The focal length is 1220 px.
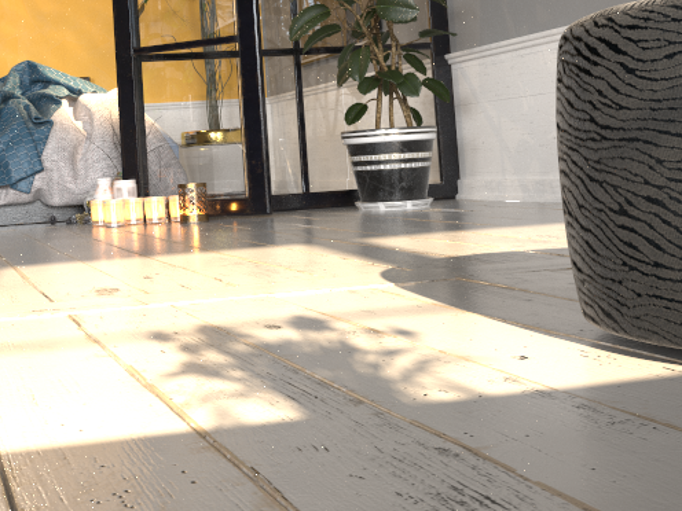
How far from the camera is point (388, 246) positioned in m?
2.77

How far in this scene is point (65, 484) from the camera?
2.77 ft

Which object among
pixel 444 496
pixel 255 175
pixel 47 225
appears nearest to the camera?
pixel 444 496

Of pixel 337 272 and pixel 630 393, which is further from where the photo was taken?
pixel 337 272

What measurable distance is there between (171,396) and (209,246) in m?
1.96

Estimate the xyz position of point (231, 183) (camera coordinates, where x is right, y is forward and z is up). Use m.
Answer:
(-0.40, 4.47, 0.26)

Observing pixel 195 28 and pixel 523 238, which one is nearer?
pixel 523 238

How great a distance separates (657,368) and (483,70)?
3.75m

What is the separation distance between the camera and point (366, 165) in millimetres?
4491

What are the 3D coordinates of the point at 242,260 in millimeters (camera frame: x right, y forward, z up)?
(-210, 2621, -10)

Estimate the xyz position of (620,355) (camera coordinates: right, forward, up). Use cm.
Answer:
(27, 124, -9)

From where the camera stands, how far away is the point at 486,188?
16.0ft

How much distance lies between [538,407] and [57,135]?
4194 mm

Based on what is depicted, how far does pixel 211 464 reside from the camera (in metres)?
0.88

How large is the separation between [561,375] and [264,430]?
31 centimetres

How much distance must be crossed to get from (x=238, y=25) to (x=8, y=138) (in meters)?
1.17

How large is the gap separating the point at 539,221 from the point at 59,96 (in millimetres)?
2592

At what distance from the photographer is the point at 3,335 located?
160 cm

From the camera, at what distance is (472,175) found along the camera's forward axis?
16.4 ft

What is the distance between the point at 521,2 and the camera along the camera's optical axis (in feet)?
14.7

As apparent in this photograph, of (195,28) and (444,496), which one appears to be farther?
(195,28)

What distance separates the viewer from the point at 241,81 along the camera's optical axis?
439 cm

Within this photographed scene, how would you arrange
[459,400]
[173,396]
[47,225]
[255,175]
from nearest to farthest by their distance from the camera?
[459,400] → [173,396] → [255,175] → [47,225]
